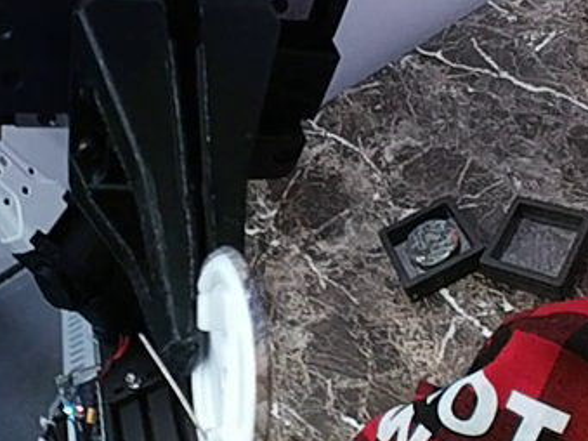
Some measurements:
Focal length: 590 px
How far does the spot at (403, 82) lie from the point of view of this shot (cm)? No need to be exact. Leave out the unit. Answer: 65
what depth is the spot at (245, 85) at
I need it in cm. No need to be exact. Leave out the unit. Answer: 13
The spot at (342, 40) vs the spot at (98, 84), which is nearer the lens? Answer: spot at (98, 84)
